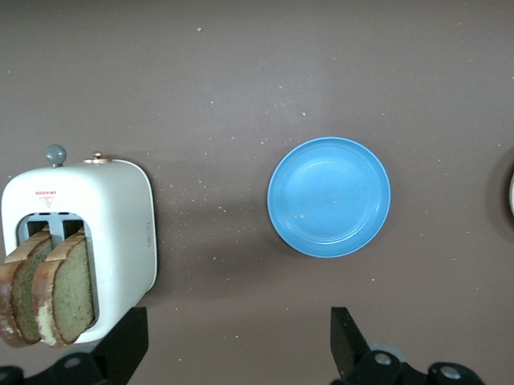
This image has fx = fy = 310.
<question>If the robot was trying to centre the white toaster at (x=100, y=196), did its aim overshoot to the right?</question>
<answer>Yes</answer>
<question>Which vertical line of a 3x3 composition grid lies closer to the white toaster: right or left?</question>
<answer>Left</answer>
